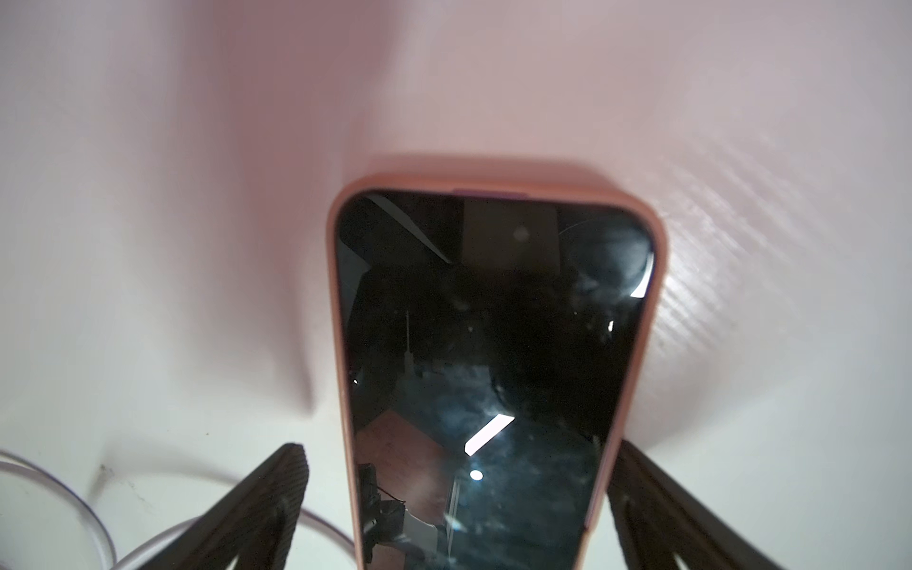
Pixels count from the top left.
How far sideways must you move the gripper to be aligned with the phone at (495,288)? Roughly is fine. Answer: 0.01 meters right
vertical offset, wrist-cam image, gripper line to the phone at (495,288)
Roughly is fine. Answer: 0.05 meters up
